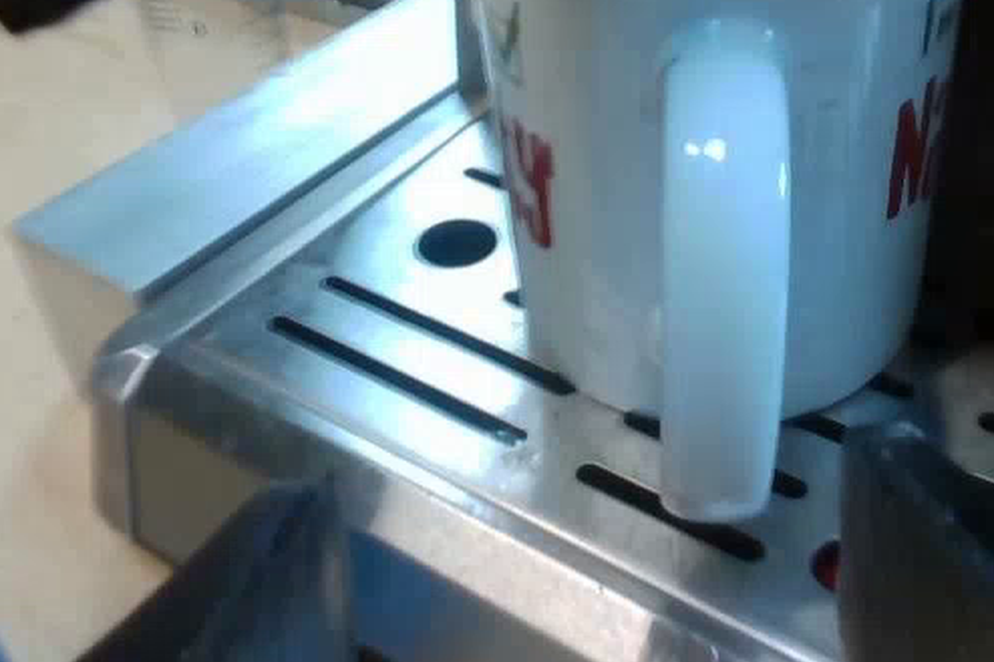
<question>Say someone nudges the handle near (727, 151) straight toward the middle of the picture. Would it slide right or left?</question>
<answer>left</answer>
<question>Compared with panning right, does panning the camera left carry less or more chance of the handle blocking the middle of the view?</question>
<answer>less</answer>
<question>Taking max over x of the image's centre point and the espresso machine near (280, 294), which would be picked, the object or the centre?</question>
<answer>the centre</answer>
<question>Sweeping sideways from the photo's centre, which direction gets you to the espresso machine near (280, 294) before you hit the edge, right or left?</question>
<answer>left</answer>
